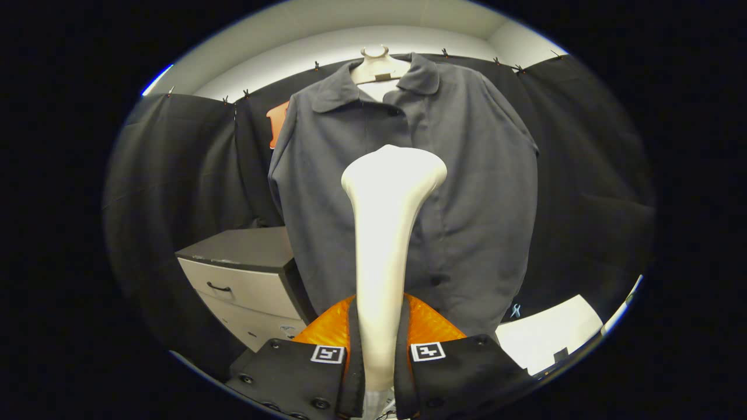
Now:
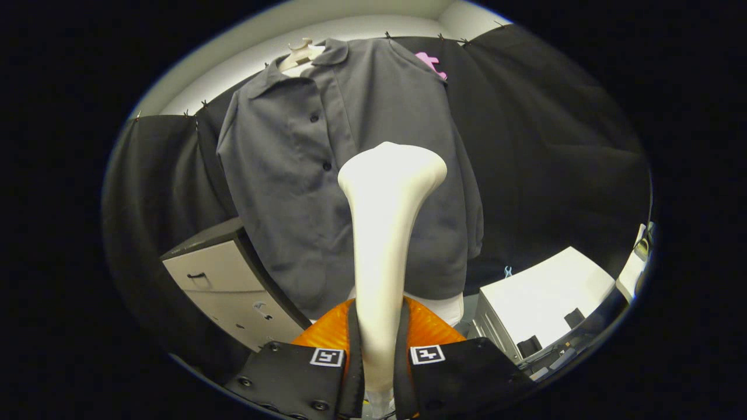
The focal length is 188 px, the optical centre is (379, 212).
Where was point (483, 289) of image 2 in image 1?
[497, 328]
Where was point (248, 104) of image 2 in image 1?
[312, 118]
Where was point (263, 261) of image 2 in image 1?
[312, 302]
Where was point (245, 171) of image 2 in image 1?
[306, 207]
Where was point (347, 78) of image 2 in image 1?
[439, 119]
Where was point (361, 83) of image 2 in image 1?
[457, 131]
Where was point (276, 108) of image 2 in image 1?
[351, 137]
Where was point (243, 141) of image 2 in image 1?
[304, 169]
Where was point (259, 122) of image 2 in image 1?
[328, 150]
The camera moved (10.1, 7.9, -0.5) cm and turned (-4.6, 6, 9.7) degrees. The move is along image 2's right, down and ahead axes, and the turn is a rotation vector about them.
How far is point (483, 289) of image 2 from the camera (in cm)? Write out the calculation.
In image 1: (497, 328)
Lens distortion: too large to triangulate
Depth ≈ 61.5 cm
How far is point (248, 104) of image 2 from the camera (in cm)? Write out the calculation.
In image 1: (312, 118)
Lens distortion: too large to triangulate
Depth ≈ 25.7 cm
